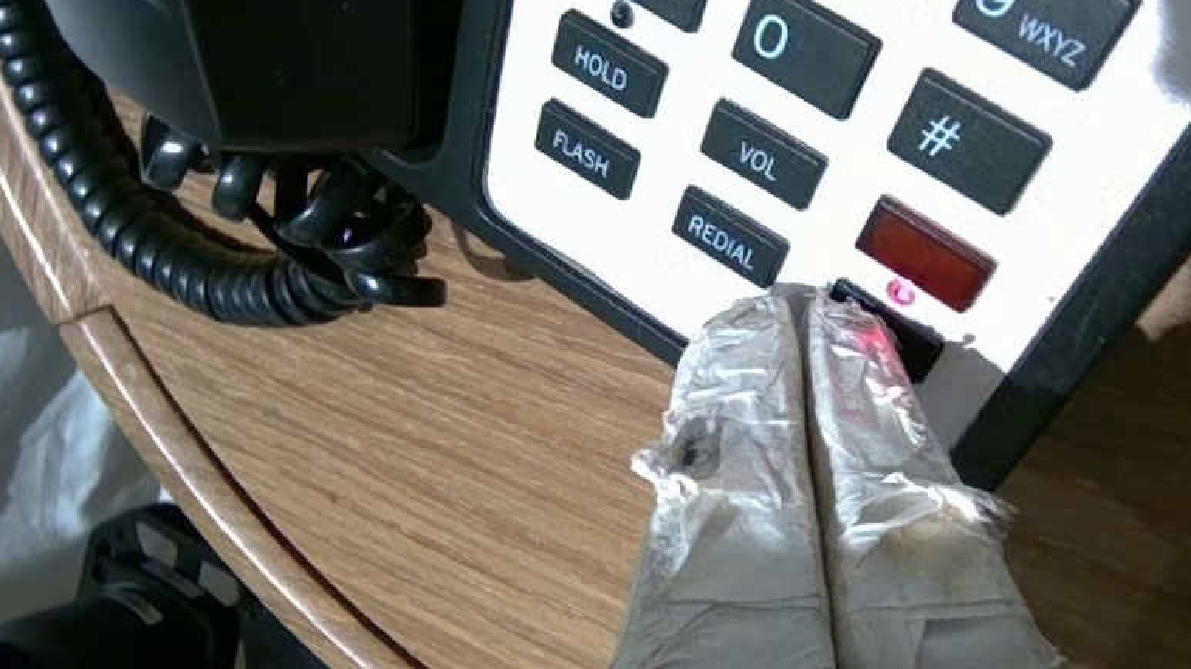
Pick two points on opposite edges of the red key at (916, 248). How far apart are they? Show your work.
True span ≈ 1.4 cm
Edge pixels: (868, 219), (980, 288)
Span in pixels = √((980 − 868)² + (288 − 219)²) = 132 px
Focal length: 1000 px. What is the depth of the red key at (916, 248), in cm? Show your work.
Depth = focal length × true span / span in pixels = 1000 × 1.4 / 132 = 10.6 cm
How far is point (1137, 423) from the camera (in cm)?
13.6
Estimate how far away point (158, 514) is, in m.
0.524
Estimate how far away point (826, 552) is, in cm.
9.0
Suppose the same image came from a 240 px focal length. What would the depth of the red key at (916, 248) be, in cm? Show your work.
Depth = focal length × true span / span in pixels = 240 × 1.4 / 132 = 2.5 cm
